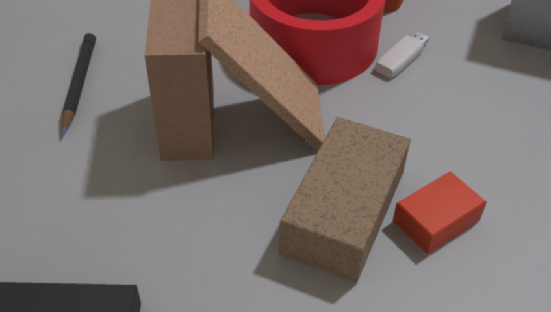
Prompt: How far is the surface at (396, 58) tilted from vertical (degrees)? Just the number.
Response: 90

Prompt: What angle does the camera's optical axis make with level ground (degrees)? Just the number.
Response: 47

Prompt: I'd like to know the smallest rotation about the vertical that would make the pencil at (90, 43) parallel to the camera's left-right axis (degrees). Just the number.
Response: 89

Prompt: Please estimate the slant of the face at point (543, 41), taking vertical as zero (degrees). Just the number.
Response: 0

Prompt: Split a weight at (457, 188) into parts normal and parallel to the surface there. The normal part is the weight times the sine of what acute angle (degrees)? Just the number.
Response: 90

